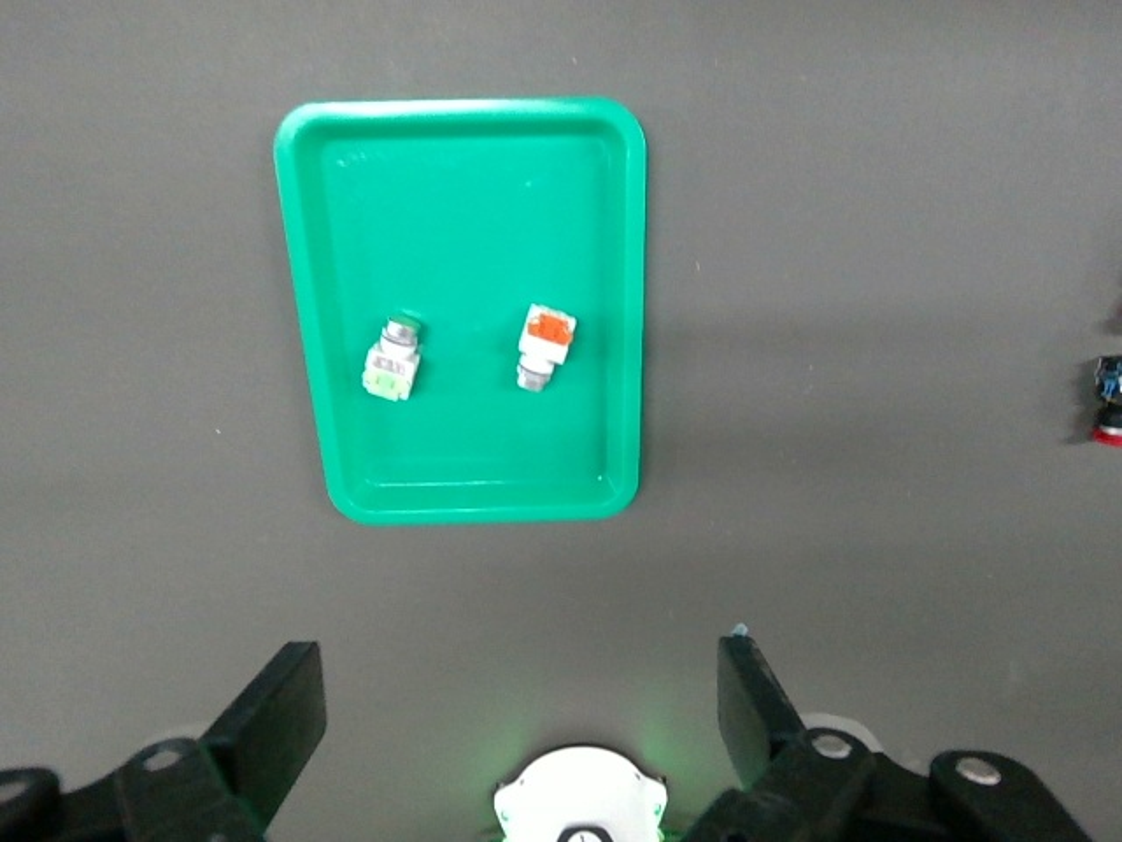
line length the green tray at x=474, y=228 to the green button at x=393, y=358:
11.9 centimeters
